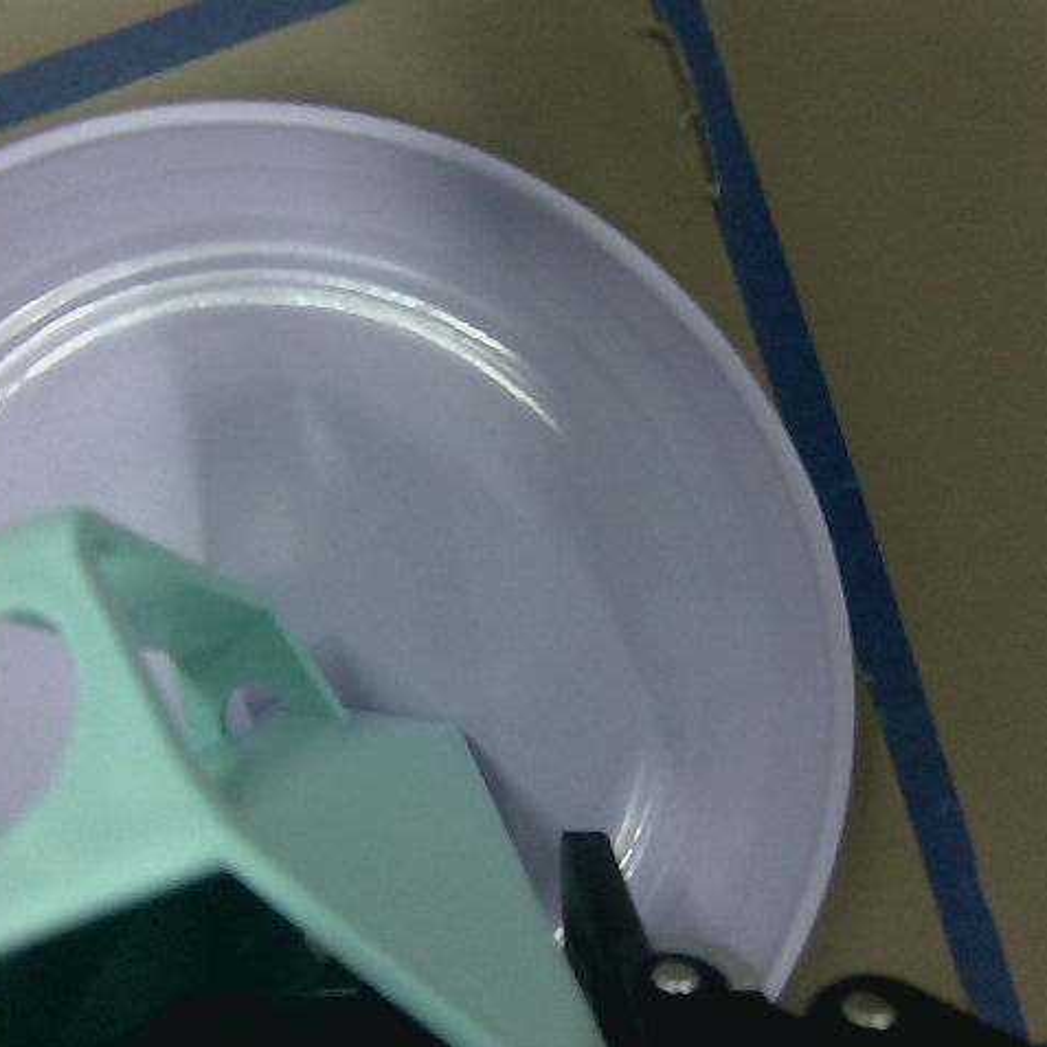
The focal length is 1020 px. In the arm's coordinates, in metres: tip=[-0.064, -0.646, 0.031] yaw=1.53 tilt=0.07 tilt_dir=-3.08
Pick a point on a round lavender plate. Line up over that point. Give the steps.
Round lavender plate: at (453, 440)
Spot straight below the gripper: (505, 829)
Error right in the picture ≈ -0.008 m
Error up in the picture ≈ 0.074 m
Picture right, in the arm's axes = (cos(yaw), sin(yaw)) = (cos(1.53), sin(1.53)) = (0.041, 0.999)
Picture up, in the arm's axes = (-sin(yaw), cos(yaw)) = (-0.999, 0.041)
Move = error right * picture right + error up * picture up = -0.008 * (0.041, 0.999) + 0.074 * (-0.999, 0.041) = (-0.074, -0.005) m
New position = tip + move = (-0.064, -0.646) + (-0.074, -0.005) = (-0.138, -0.651) m
Length of the move = sqrt((-0.074)^2 + (-0.005)^2) = 0.074 m
Lined up before the move (within 0.02 m)? 0.074 >= 0.02, so no
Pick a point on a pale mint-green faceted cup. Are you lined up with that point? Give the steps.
Pale mint-green faceted cup: at (277, 832)
Spot straight below the gripper: (505, 829)
Error right in the picture ≈ -0.026 m
Error up in the picture ≈ 0.031 m
Picture right, in the arm's axes = (cos(yaw), sin(yaw)) = (cos(1.53), sin(1.53)) = (0.041, 0.999)
Picture up, in the arm's axes = (-sin(yaw), cos(yaw)) = (-0.999, 0.041)
Move = error right * picture right + error up * picture up = -0.026 * (0.041, 0.999) + 0.031 * (-0.999, 0.041) = (-0.032, -0.025) m
New position = tip + move = (-0.064, -0.646) + (-0.032, -0.025) = (-0.096, -0.671) m
Length of the move = sqrt((-0.032)^2 + (-0.025)^2) = 0.041 m
Lined up (within 0.02 m)? 0.041 >= 0.02, so no
